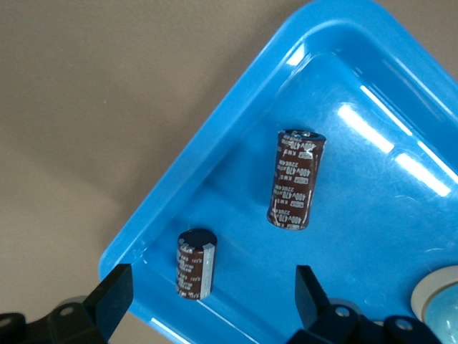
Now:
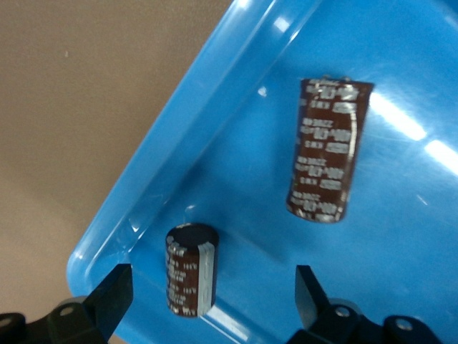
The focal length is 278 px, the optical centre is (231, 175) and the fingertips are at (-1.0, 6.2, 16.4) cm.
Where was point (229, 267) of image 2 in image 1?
[222, 262]
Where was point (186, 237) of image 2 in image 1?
[193, 239]
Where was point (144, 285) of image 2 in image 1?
[154, 277]
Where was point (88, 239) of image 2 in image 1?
[119, 239]
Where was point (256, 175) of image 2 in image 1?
[246, 194]
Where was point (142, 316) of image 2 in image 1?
[155, 300]
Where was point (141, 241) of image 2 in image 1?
[154, 242]
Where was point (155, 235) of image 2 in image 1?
[167, 238]
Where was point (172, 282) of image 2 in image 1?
[182, 272]
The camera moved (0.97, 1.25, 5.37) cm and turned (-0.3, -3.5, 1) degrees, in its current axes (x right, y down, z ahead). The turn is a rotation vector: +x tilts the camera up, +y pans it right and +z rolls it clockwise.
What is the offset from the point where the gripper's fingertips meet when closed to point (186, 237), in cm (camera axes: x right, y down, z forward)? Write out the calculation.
Same point in image 1: (193, 239)
Lens distortion: small
With the camera's turn undone = (193, 239) rotated by (0.3, 3.5, -1) degrees = (211, 238)
Shift in x = 211 − 186 = 25 px
Pixels from centre = 211 − 231 = -20 px
Depth = (focal length × move right − pixels from centre × move ahead) ÷ shift = (278 × 0.97 − (-20) × 5.37) ÷ 25 = (269.66 − (-107.4)) ÷ 25 = 377.06 ÷ 25 = 15.1 cm
Right of the camera = (x − centre x) × depth ÷ focal length = (186 − 231) × 15.1 ÷ 278 = -2.4 cm
Down from the camera = (y − centre y) × depth ÷ focal length = (237 − 175) × 15.1 ÷ 278 = 3.4 cm
Offset = (right, down, depth) − fingertips = (-2.4, 3.4, 15.1) − (-1.0, 6.2, 16.4) = (-1.4, -2.8, -1.3) cm
Between the fingers? no
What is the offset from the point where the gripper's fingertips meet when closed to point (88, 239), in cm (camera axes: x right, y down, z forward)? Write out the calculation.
Same point in image 1: (119, 239)
Lens distortion: small
With the camera's turn undone = (119, 239) rotated by (0.3, 3.5, -1) degrees = (139, 238)
Shift in x = 139 − 88 = 51 px
Pixels from centre = 139 − 231 = -92 px
Depth = (focal length × move right − pixels from centre × move ahead) ÷ shift = (278 × 0.97 − (-92) × 5.37) ÷ 51 = (269.66 − (-494.04)) ÷ 51 = 763.7 ÷ 51 = 15.0 cm
Right of the camera = (x − centre x) × depth ÷ focal length = (88 − 231) × 15.0 ÷ 278 = -7.7 cm
Down from the camera = (y − centre y) × depth ÷ focal length = (239 − 175) × 15.0 ÷ 278 = 3.5 cm
Offset = (right, down, depth) − fingertips = (-7.7, 3.5, 15.0) − (-1.0, 6.2, 16.4) = (-6.7, -2.7, -1.4) cm
Between the fingers? no
